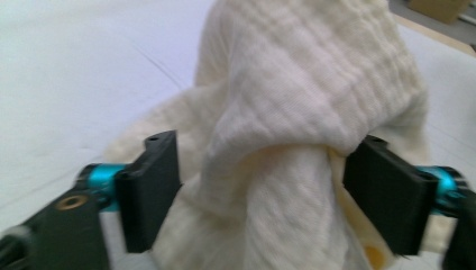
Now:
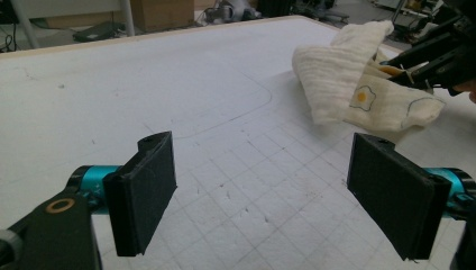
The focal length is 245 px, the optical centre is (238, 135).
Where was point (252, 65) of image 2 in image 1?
[166, 41]
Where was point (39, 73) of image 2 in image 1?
out of view
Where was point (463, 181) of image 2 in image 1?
on the gripper
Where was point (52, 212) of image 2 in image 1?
on the gripper
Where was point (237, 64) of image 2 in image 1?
[143, 40]
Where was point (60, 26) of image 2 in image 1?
out of view
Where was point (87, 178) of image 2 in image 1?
on the gripper
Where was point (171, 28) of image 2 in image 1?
out of view
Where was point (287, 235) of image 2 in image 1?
out of view
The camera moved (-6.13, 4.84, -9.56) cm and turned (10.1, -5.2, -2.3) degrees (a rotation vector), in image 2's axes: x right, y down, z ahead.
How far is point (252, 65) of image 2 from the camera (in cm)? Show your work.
In image 1: (166, 41)
Lens distortion: small
Without the rotation = (166, 41) rotated by (-10.1, 5.2, 2.3) degrees = (195, 87)
Disparity in x = 195 − 252 = -57 px
Pixels from centre = 195 − 238 = -43 px
Depth = (focal length × move right − pixels from centre × move ahead) ÷ disparity = (245 × (-6.13) − (-43) × (-9.56)) ÷ (-57) = (-1501.85 − 411.08) ÷ (-57) = -1912.93 ÷ (-57) = 33.6 cm
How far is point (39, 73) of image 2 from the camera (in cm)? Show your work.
In image 1: out of view, so can't triangulate
Estimated depth ≈ 26.3 cm
